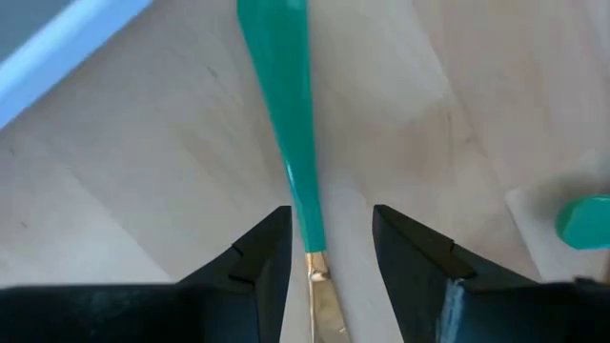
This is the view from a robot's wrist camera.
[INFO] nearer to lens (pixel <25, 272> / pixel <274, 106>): pixel <274, 106>
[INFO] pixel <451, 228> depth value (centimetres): 13.2
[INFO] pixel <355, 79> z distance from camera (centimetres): 11.2
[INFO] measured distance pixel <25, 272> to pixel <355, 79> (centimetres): 16.7
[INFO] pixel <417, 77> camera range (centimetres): 11.2
